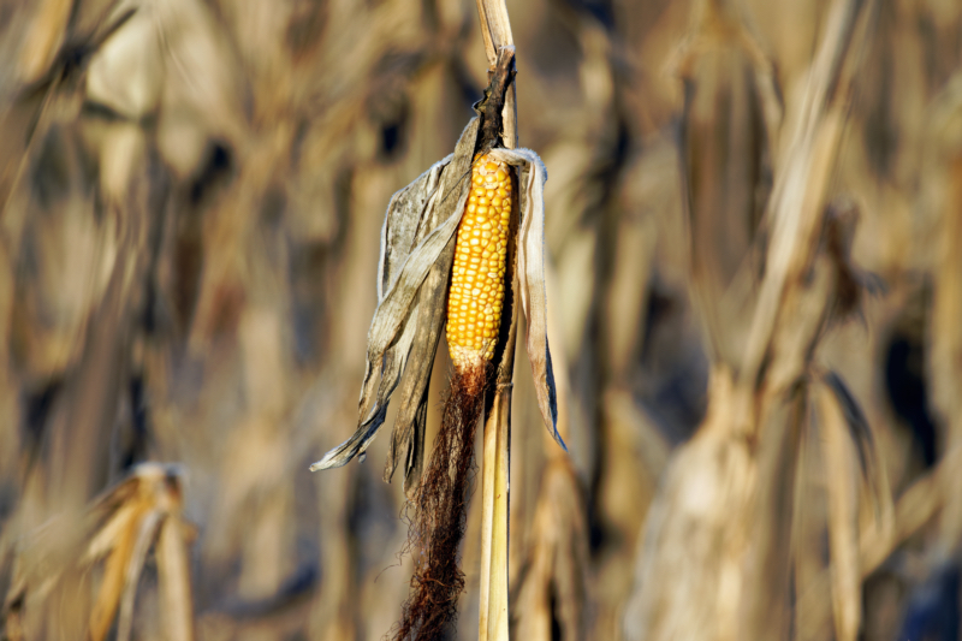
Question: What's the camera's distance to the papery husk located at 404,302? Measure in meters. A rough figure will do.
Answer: Approximately 0.54 meters.

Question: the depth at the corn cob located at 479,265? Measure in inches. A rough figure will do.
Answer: It's 21 inches away.

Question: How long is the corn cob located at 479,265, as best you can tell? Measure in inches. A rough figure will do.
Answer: 6 inches.

